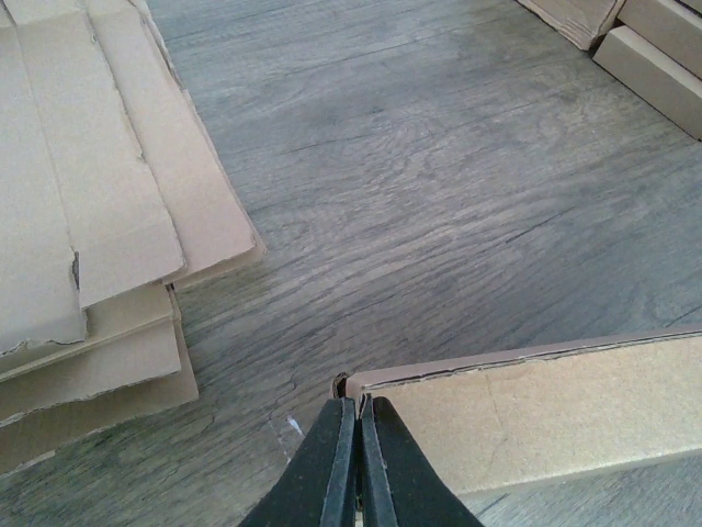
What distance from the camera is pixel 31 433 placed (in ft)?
0.586

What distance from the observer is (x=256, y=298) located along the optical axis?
26.2 centimetres

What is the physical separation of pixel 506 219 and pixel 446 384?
235 mm

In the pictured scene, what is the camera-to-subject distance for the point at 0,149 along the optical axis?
0.290m

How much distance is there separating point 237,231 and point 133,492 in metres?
0.145

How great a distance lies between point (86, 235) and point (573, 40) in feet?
1.633

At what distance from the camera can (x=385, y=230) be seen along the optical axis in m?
0.299

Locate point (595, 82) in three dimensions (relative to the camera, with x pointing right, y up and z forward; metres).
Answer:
(0.239, 0.184, 0.424)

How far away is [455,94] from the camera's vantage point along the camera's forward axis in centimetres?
38.8

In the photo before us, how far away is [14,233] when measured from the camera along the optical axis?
25.9 cm

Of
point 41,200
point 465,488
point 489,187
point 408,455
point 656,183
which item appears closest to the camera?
point 408,455

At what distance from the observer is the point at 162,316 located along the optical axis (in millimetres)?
241

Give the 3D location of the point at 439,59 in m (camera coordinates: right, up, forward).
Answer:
(0.082, 0.201, 0.415)

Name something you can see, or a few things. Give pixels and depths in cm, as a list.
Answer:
- box (548,407): 11.0 cm

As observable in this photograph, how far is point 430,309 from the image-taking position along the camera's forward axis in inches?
10.65

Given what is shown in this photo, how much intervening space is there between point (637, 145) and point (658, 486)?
0.938ft

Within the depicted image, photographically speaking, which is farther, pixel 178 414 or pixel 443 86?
pixel 443 86

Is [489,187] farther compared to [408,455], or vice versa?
[489,187]
